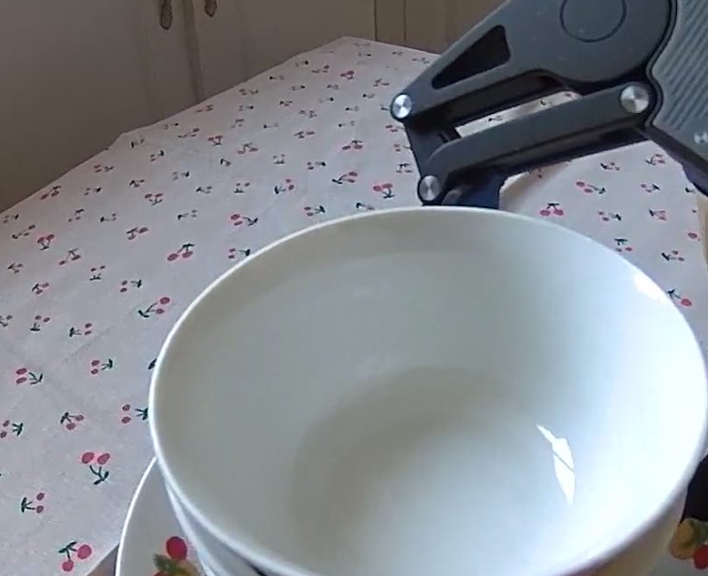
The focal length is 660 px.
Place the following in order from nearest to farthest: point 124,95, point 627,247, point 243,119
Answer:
point 627,247 → point 243,119 → point 124,95

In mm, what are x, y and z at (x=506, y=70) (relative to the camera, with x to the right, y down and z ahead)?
(39, -60, 167)

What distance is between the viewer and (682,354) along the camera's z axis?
0.12 m

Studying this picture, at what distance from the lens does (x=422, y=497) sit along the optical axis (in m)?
0.14

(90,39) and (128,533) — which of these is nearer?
(128,533)

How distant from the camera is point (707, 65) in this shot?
132mm

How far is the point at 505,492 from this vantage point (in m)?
0.14

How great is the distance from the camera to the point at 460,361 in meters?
0.16

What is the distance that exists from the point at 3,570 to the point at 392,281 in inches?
7.53

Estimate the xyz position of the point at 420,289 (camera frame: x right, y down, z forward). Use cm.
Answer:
(1.6, 0.0, 16.4)

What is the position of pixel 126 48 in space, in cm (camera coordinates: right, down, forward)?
(-27.7, -30.0, 73.6)

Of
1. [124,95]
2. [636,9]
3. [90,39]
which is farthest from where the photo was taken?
[124,95]

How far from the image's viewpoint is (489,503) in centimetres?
14.2

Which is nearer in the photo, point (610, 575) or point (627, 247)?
point (610, 575)

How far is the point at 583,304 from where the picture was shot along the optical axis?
0.15 m

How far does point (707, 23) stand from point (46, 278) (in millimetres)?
356

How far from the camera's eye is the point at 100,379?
29.5 cm

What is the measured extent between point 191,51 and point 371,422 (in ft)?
2.54

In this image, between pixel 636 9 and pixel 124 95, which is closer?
pixel 636 9

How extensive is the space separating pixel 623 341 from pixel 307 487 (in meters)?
0.08

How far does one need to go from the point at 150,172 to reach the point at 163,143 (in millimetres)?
43

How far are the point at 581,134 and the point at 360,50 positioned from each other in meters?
0.53

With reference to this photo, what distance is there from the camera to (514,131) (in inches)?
6.51
